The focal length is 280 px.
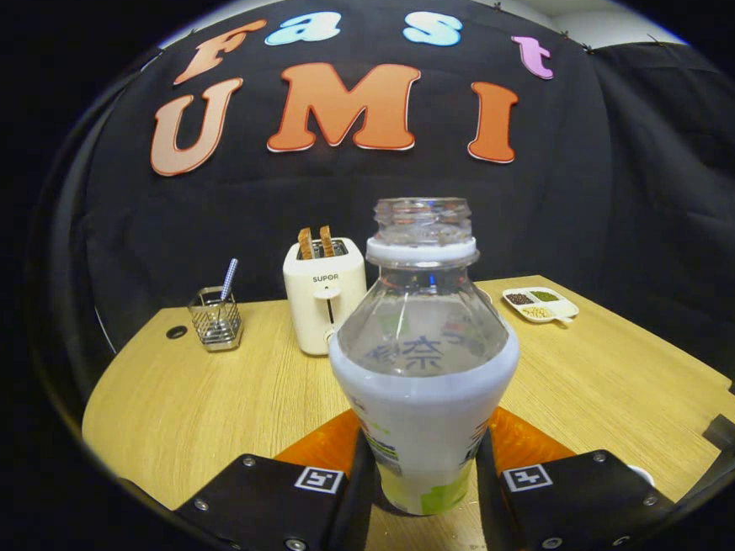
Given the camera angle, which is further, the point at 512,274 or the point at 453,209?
the point at 512,274

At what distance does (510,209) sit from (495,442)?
739mm

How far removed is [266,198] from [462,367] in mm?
610

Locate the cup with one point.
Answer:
(641, 475)

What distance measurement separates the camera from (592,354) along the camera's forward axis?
12.80 inches

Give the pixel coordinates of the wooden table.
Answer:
(199, 403)

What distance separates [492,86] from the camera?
53.6 centimetres

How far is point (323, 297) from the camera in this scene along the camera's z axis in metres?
0.36

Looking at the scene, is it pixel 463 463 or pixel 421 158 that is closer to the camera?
pixel 463 463

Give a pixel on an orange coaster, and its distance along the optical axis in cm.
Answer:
(527, 441), 7.8 cm

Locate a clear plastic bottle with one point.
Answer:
(423, 370)

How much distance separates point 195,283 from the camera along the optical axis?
0.62 meters

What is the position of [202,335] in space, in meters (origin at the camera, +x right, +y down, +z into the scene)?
(-0.305, 0.114, 0.424)

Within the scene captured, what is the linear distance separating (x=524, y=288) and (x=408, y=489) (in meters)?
0.59

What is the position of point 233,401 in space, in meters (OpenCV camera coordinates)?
(-0.198, 0.193, 0.315)

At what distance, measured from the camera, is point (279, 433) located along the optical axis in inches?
10.44

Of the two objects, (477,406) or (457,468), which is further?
(457,468)

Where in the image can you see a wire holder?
(215, 319)

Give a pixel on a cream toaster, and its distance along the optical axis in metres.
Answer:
(323, 298), 0.359 metres

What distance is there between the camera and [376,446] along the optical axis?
9.0cm

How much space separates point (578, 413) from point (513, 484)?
0.999ft

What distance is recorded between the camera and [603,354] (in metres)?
0.32

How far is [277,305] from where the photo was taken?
0.60 m
